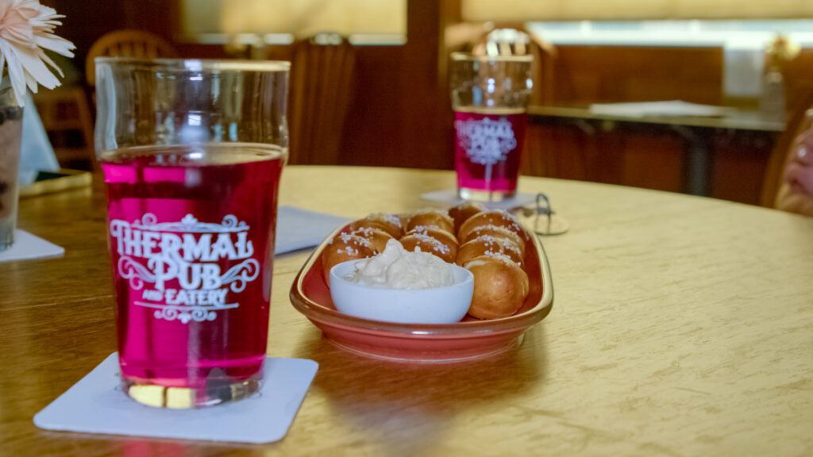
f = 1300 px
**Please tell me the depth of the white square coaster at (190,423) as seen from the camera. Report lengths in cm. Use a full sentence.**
The z-distance from the camera to the white square coaster at (190,423) is 60.8 cm.

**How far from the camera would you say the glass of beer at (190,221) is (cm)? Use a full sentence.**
The range from the camera to the glass of beer at (190,221) is 60.4 cm.

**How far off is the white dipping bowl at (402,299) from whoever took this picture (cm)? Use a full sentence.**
The white dipping bowl at (402,299) is at a depth of 69.0 cm.

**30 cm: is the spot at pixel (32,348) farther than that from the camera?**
Yes.

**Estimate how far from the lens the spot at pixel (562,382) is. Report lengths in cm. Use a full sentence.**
Seen from the camera, the spot at pixel (562,382) lies at a depth of 67.4 cm.

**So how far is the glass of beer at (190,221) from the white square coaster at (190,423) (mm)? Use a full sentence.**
As the crow flies, the glass of beer at (190,221) to the white square coaster at (190,423) is 94 mm.

